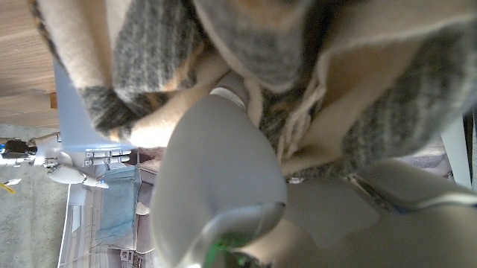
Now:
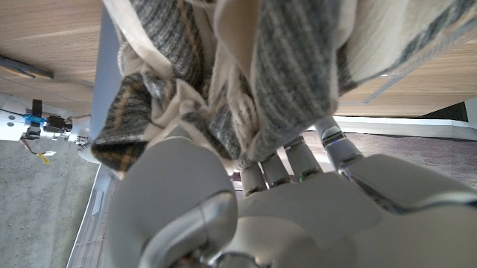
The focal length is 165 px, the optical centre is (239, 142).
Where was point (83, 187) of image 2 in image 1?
[55, 205]
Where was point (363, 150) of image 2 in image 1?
hidden
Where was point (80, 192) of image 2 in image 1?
[53, 211]
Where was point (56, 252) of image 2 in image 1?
out of view
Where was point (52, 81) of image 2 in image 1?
out of view
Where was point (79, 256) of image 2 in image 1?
out of view
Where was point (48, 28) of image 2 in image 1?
out of view
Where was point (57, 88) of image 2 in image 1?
out of view
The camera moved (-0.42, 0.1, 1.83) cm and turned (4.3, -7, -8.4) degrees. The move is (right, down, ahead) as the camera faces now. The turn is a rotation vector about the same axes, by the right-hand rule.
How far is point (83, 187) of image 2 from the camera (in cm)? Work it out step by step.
Same point in image 1: (55, 205)
Lens distortion: small
Without the rotation = (55, 205) rotated by (-4.3, 7, 8.4) degrees = (84, 187)
Disparity in x = 84 - 83 = 1 px, too small to triangulate
Estimated depth ≈ 88.8 cm
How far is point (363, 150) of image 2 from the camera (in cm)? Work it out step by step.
Same point in image 1: hidden, so can't triangulate
Estimated depth ≈ 60.4 cm
